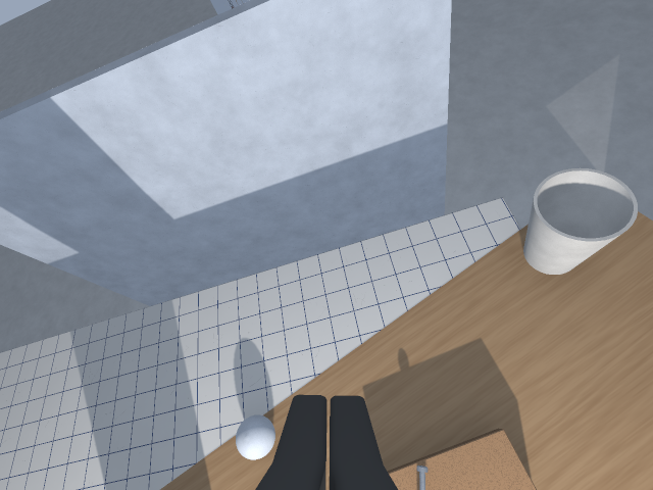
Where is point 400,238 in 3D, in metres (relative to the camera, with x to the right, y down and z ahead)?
(0.100, -0.009, 0.455)

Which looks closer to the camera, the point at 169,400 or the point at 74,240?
the point at 169,400

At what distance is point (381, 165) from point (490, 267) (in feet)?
1.131

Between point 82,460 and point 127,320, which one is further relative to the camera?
point 127,320

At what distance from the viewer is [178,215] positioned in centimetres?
69.7

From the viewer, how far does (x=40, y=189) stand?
575 mm

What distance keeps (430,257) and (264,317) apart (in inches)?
9.15

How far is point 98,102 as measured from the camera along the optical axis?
467mm

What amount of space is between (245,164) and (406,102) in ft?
0.979

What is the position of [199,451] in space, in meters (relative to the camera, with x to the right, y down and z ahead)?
(-0.151, 0.246, 0.402)

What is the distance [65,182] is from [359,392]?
0.582 meters

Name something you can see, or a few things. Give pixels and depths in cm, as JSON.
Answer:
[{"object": "box", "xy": [468, 467], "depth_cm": 29.7}, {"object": "cup", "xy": [576, 215], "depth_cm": 36.1}, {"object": "ball", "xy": [255, 437], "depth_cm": 35.3}]

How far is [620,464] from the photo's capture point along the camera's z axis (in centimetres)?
29.6

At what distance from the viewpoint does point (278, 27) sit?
42.7 centimetres

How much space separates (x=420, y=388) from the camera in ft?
1.203

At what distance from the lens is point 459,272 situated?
413 mm

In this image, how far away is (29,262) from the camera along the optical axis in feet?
5.459

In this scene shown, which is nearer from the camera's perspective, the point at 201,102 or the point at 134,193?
the point at 201,102
